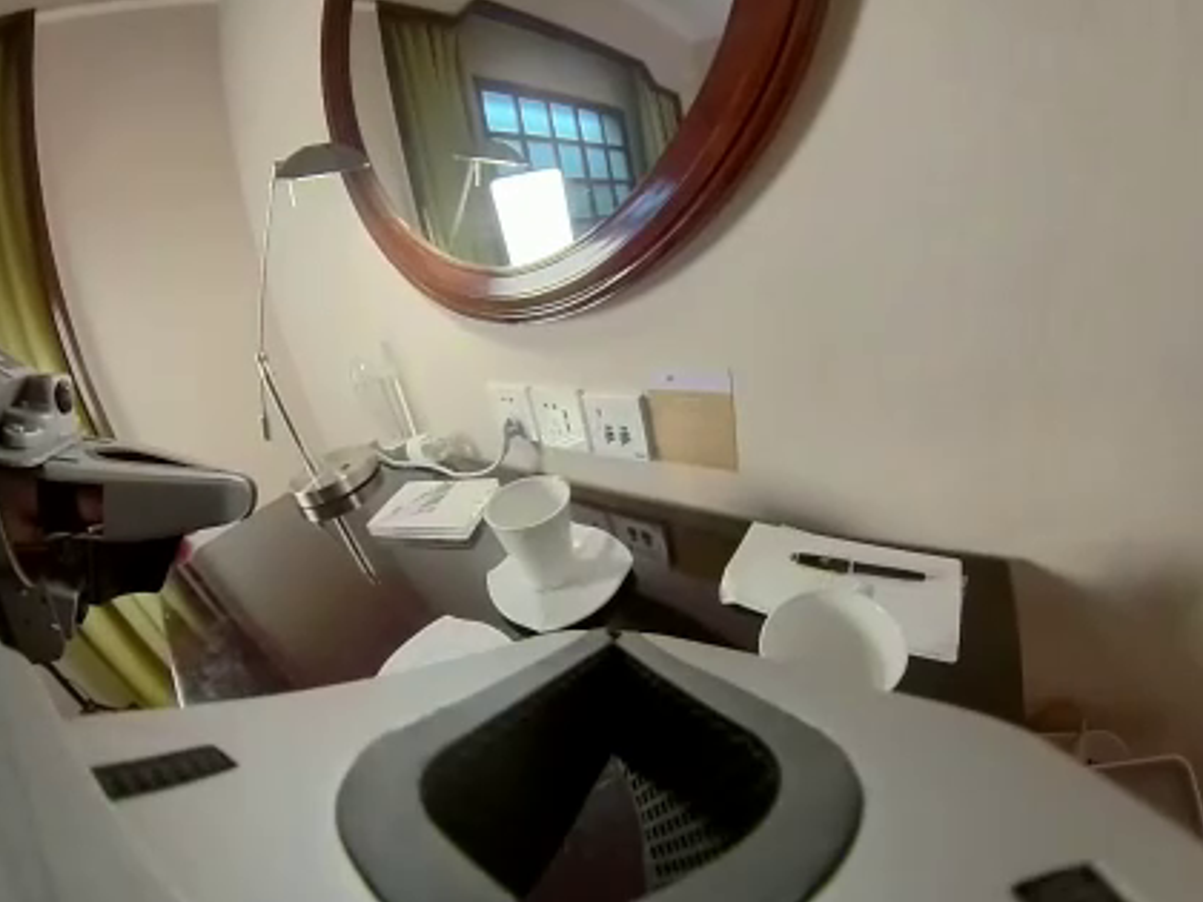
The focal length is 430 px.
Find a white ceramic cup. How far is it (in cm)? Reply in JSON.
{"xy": [542, 545], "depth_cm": 36.8}
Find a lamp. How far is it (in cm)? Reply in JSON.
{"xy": [327, 158], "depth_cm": 40.4}
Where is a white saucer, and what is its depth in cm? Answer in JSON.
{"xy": [600, 562], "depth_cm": 42.9}
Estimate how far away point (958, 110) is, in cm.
22.3
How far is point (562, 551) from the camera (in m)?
0.386
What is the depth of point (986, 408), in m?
0.291
